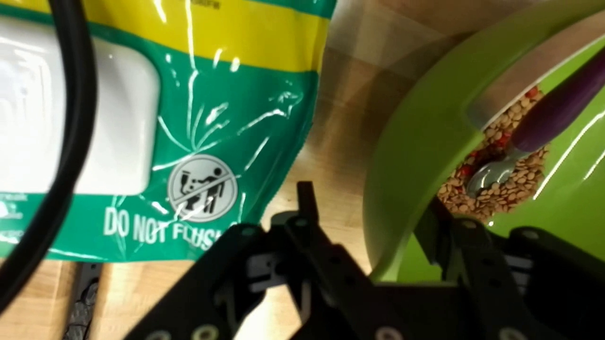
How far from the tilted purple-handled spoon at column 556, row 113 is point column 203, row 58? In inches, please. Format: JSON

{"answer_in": 5}

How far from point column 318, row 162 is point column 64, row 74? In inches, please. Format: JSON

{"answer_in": 5}

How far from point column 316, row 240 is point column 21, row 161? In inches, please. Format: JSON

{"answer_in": 4}

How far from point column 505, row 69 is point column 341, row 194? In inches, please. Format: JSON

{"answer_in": 5}

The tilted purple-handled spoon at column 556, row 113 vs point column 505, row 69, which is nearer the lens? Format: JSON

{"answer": "point column 505, row 69"}

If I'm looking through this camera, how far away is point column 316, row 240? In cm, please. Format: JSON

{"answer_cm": 11}

